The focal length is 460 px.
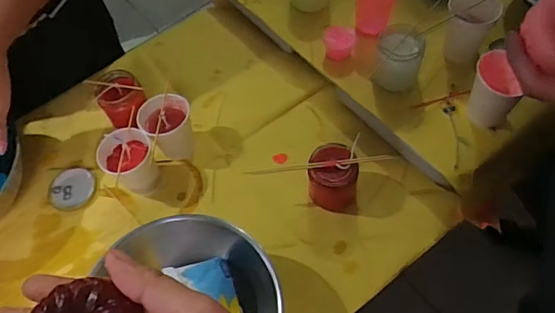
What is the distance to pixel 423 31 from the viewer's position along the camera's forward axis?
2.022 feet

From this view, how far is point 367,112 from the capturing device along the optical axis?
67.0cm

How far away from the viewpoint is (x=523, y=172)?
0.809 m

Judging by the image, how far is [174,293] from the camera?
23.9 cm

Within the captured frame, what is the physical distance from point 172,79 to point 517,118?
1.769 ft

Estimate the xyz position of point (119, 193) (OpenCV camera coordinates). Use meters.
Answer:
(-0.237, 0.056, 0.699)

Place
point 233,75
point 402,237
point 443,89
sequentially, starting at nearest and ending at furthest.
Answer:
point 402,237, point 443,89, point 233,75

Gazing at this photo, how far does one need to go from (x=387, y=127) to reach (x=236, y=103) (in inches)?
9.77

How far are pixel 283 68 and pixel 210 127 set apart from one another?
167 millimetres

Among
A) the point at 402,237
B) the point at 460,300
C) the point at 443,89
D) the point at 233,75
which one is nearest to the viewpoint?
the point at 402,237

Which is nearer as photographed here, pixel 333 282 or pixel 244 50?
pixel 333 282

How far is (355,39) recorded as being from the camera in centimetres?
70.2

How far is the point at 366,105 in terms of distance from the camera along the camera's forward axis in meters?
0.672

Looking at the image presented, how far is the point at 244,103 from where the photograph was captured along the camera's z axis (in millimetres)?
747

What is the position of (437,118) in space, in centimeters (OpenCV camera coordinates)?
(22.9, -5.4, 65.7)

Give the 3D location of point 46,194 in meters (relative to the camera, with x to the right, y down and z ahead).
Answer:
(-0.350, 0.058, 0.711)

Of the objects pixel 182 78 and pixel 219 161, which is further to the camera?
pixel 182 78

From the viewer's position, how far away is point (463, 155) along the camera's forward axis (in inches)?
24.43

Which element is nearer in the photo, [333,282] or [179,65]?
[333,282]

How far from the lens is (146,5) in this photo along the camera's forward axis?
212.9cm

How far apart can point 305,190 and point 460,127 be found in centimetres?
23.6

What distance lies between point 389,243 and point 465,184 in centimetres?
13.5

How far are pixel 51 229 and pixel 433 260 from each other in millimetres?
831
